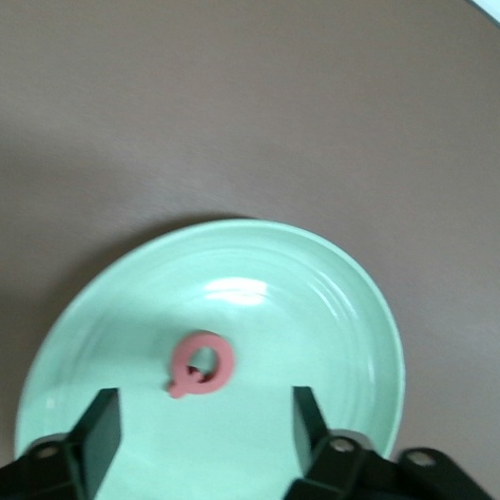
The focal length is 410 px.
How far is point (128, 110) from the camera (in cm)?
18.7
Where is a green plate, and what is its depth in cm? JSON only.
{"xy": [304, 319], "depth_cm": 22.4}
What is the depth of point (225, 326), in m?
0.211
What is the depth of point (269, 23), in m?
0.204
